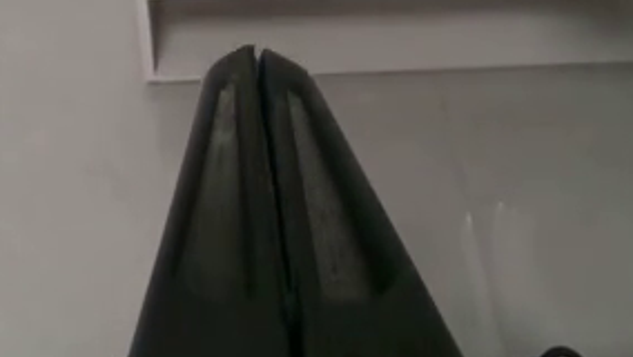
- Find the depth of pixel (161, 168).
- Approximately 25.8in
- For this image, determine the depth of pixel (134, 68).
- Approximately 27.4in
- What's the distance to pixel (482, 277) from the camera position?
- Approximately 26.5in
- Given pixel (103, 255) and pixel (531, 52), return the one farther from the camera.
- Pixel (531, 52)
